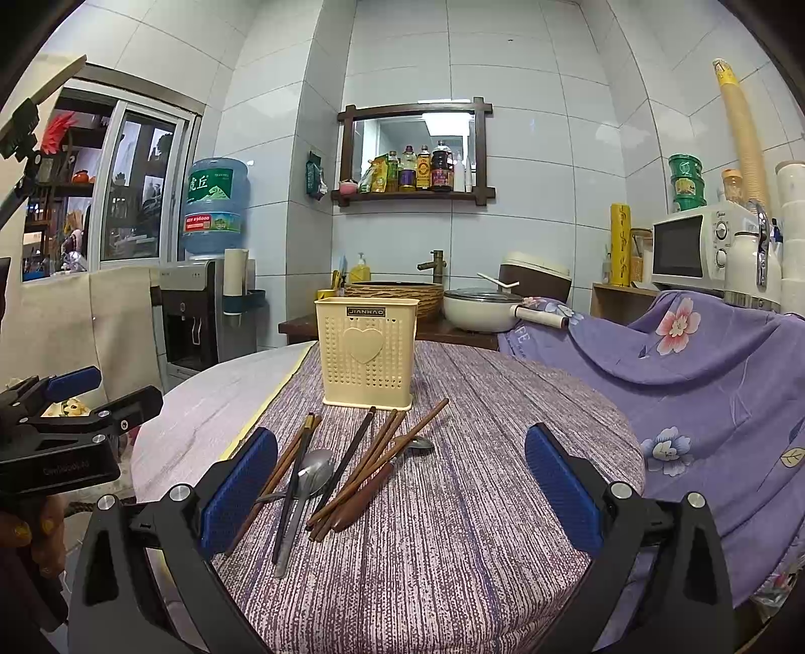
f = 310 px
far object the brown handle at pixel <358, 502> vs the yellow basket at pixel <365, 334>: The yellow basket.
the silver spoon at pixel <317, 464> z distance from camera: 274 mm.
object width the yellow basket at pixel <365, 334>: 132 mm.
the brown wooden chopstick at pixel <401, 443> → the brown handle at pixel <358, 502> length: 91 mm.
